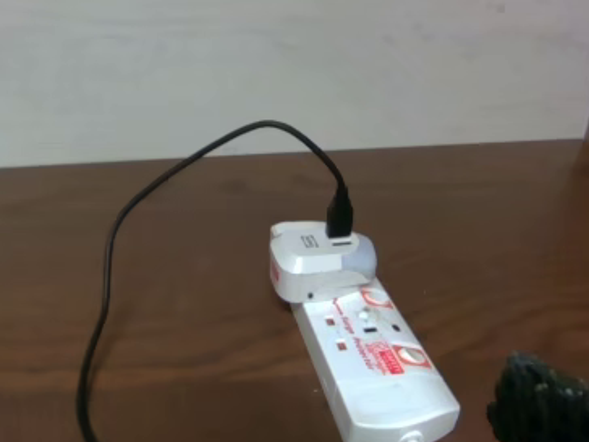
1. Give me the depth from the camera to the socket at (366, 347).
0.315 m
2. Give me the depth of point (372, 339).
0.321 m
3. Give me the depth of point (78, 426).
0.270 m
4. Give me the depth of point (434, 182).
0.579 m
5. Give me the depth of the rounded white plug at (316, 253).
0.339 m
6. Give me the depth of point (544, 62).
0.659 m
